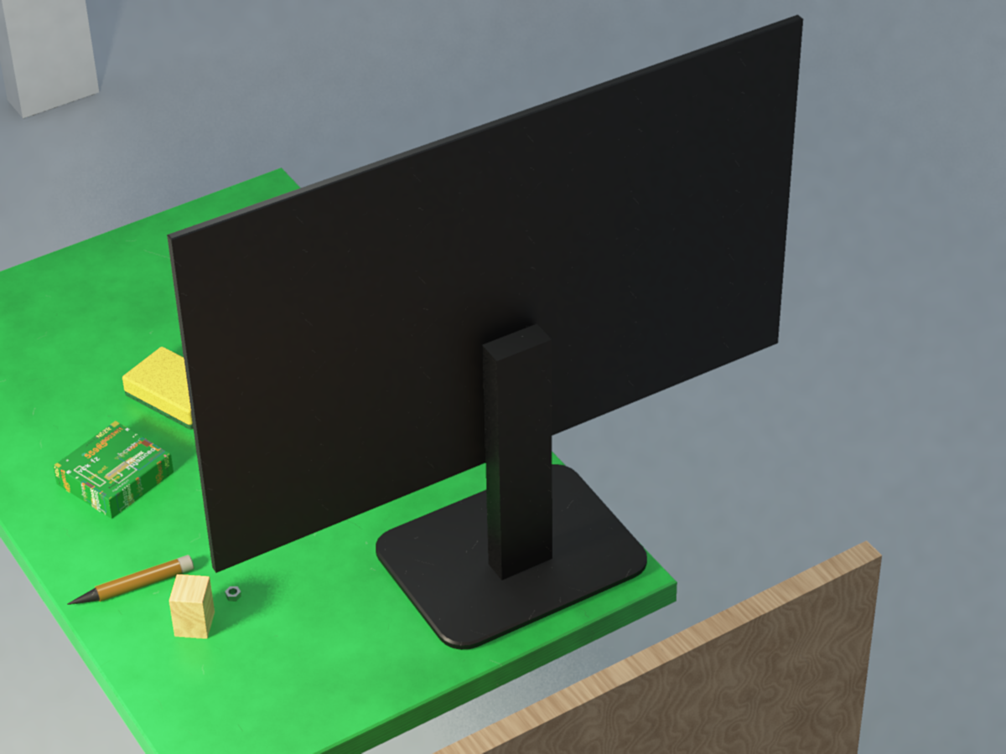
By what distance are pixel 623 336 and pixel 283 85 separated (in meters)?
1.900

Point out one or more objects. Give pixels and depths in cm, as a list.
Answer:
- marker (137,580): 224.8 cm
- box (113,469): 234.3 cm

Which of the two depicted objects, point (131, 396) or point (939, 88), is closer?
point (131, 396)

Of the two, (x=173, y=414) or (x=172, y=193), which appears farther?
(x=172, y=193)

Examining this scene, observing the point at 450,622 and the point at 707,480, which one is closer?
the point at 450,622

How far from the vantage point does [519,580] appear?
7.365 ft

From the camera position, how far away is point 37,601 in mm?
3091

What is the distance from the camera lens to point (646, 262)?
7.001ft

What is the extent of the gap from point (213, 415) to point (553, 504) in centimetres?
46.1

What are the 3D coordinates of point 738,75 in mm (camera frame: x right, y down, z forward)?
(201, -257, 2057)

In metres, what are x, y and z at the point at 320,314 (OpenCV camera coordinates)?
(-0.149, -0.051, 1.965)

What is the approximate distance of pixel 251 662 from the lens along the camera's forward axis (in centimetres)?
218.6

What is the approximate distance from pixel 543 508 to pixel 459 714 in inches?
30.87

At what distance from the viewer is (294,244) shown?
6.255 feet

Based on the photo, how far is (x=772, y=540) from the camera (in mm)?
3153

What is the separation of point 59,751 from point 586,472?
2.636ft

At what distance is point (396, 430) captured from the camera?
82.37 inches

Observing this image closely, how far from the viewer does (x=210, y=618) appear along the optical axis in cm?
221.4
